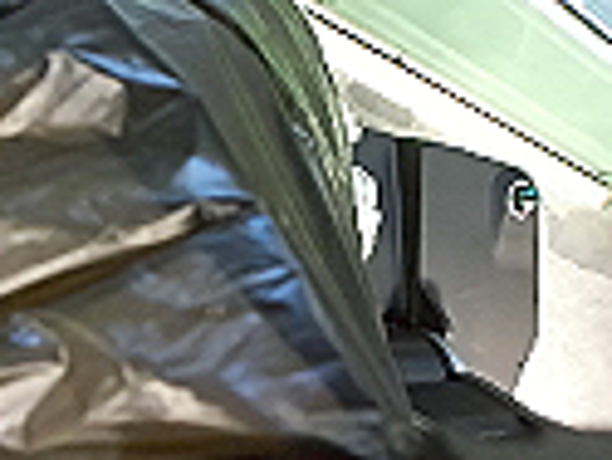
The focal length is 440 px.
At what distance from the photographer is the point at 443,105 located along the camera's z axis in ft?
3.06

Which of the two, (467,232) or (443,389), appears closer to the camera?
(443,389)

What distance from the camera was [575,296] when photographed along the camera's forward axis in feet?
3.84

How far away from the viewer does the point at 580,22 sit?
2.285 feet

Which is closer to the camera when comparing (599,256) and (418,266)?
(418,266)

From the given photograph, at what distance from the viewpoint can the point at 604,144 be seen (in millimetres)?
1040

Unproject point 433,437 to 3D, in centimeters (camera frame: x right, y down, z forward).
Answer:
(3.3, 5.4, 11.5)

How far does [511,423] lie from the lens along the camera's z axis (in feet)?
1.21

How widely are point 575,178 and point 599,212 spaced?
148mm

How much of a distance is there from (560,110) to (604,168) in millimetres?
350

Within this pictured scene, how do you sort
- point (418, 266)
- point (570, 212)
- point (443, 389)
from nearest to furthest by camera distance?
point (443, 389) → point (418, 266) → point (570, 212)

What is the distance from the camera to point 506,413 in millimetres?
401

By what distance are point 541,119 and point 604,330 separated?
651 mm

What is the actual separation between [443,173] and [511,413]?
1.005 ft

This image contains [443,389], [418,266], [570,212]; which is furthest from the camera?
[570,212]

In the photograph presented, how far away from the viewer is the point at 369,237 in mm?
552

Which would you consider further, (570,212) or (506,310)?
(570,212)

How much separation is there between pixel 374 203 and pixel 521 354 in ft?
1.09

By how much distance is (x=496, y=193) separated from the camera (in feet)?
2.06

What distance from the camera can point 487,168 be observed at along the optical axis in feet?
2.04

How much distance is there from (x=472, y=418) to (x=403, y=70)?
69.0 centimetres

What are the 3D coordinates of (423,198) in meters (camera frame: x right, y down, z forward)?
(0.152, -0.041, 0.579)

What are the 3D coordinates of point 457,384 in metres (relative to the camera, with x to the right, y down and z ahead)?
(0.156, 0.159, 0.460)
